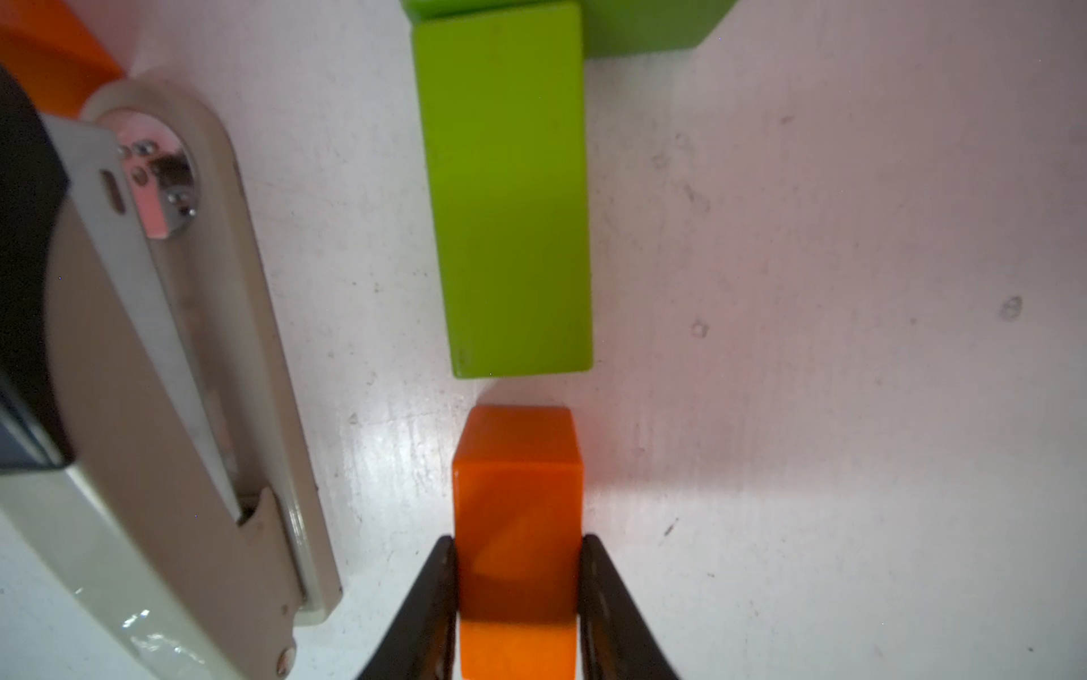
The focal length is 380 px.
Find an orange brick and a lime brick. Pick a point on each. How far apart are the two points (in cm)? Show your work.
Orange brick: at (518, 471), depth ≈ 8.3 cm
Lime brick: at (508, 195), depth ≈ 7.0 cm
Offset in the image plane ≈ 5.2 cm
Depth offset = 8.3 − 7.0 = 1.3 cm
Distance = √(offset in the image plane² + depth offset²) = √(5.2² + 1.3²) = 5.4 cm
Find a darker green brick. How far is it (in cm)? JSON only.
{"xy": [641, 24], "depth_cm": 7.6}
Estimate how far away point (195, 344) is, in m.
0.099
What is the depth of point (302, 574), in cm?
11.9
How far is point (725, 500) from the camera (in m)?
0.116
